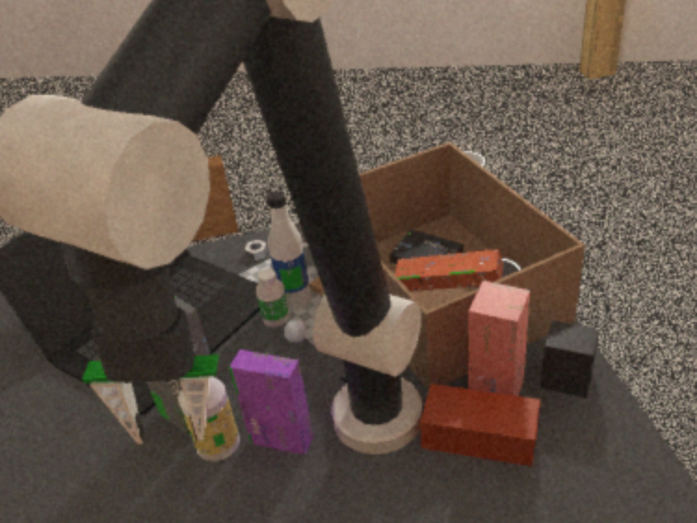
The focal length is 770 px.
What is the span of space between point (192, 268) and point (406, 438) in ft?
1.978

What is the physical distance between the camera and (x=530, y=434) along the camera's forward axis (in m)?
1.067

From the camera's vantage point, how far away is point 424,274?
4.230 feet

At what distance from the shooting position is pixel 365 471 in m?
1.123

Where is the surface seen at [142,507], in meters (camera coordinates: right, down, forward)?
(-0.296, 0.354, 1.117)

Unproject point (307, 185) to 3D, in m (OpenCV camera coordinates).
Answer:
(-0.043, -0.080, 0.819)

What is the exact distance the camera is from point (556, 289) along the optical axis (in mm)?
1245

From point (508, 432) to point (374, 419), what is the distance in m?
0.199

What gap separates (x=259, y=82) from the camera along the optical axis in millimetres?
733

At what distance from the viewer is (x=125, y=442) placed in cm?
121.6

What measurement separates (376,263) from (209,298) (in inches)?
22.96

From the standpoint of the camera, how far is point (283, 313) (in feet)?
4.529

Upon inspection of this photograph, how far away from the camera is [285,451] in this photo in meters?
1.168

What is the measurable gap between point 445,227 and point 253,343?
47.0 cm

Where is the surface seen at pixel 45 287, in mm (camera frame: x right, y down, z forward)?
(-515, 45, 1349)

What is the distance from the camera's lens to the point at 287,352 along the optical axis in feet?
4.382
